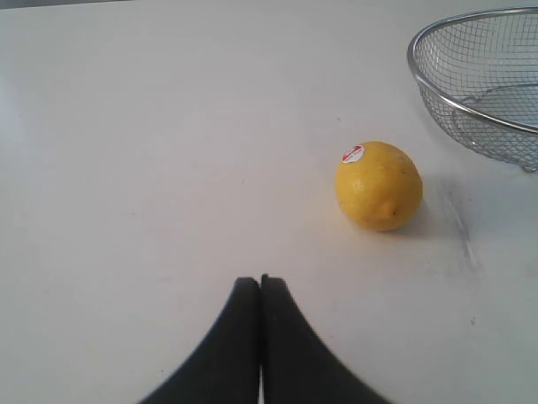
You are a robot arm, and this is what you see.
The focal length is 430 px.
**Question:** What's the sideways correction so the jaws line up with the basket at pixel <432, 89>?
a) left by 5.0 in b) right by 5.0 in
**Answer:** b) right by 5.0 in

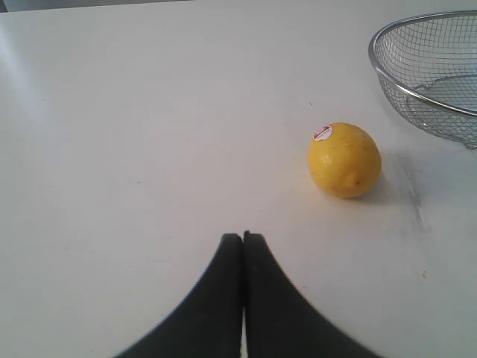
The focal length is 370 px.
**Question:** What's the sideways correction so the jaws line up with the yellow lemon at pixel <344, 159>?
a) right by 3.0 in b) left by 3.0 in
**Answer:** a) right by 3.0 in

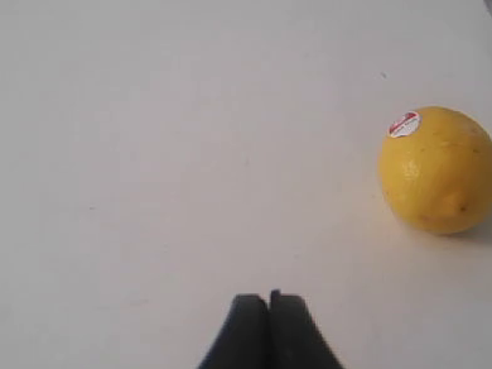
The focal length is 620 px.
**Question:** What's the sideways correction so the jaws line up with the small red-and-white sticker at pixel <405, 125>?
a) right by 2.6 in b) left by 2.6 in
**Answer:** a) right by 2.6 in

